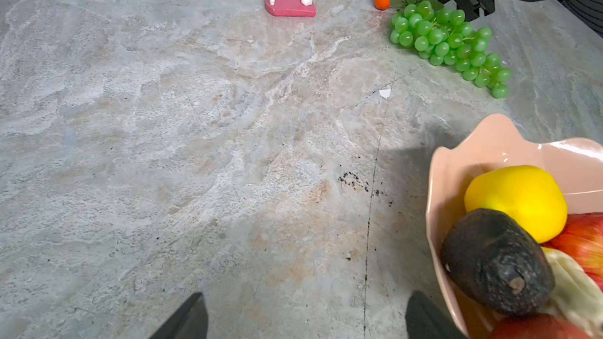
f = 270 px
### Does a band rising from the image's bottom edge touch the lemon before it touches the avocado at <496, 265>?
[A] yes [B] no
[B]

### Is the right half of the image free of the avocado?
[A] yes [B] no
[B]

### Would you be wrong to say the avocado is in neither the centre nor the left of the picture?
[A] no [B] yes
[A]

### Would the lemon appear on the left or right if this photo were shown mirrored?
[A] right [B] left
[B]

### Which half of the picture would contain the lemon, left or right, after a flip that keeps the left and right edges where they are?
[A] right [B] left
[A]

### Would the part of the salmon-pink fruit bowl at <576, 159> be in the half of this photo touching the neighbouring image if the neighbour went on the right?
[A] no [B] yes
[B]

